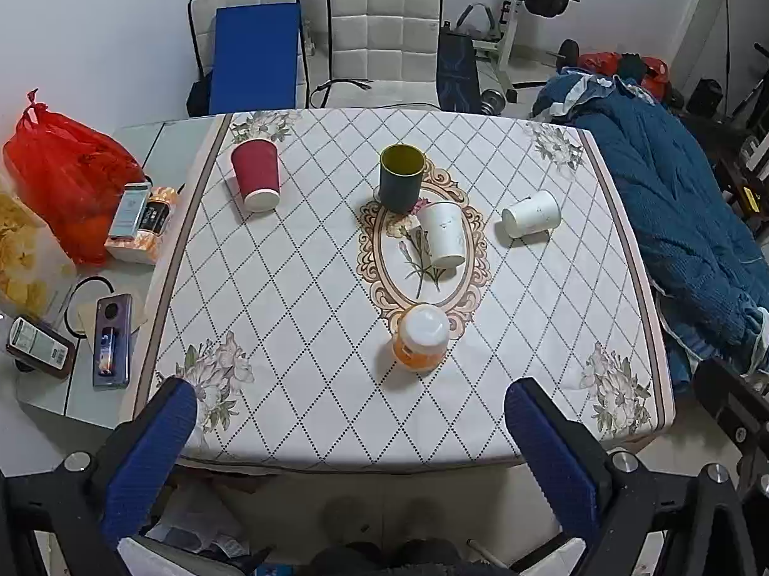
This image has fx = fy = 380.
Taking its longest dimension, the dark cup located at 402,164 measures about 12 centimeters.
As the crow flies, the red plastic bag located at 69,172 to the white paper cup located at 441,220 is 65 centimeters.
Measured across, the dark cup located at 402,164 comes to 7 centimeters.
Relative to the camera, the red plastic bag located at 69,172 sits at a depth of 54 centimeters.
